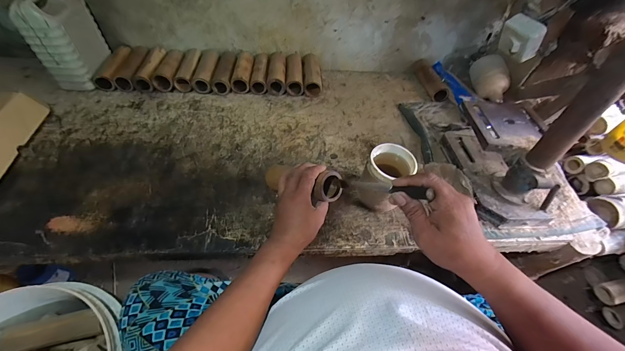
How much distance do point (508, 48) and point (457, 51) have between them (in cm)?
67.1

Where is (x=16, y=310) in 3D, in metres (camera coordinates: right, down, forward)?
(-0.608, 0.277, 0.565)

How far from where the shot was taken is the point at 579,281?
0.773m

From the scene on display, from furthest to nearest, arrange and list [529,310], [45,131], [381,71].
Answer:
[381,71] → [45,131] → [529,310]

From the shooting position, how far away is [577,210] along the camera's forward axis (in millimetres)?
612

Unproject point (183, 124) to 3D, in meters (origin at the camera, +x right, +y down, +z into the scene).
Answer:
(-0.357, -0.143, 0.763)

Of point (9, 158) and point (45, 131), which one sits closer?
point (9, 158)

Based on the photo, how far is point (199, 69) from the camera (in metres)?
0.846

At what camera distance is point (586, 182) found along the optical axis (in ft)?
2.381

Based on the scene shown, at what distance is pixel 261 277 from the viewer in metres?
0.387

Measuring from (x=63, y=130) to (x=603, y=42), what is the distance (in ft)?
4.240

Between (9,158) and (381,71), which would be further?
(381,71)

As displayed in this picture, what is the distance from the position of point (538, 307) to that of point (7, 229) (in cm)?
89.7

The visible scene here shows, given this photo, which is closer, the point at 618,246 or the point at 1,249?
the point at 1,249

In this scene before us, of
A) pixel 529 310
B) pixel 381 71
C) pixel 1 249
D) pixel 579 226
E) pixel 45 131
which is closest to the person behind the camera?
pixel 529 310

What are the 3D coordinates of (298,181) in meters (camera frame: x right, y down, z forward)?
(-0.023, 0.010, 0.451)

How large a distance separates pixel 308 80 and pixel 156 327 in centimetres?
71.5

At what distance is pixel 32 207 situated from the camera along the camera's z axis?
585 millimetres

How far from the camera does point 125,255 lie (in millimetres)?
541

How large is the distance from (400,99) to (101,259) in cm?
89.7

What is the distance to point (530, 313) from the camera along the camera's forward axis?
11.65 inches

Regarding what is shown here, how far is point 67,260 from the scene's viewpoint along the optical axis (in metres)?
0.552

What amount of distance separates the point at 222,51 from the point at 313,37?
307mm
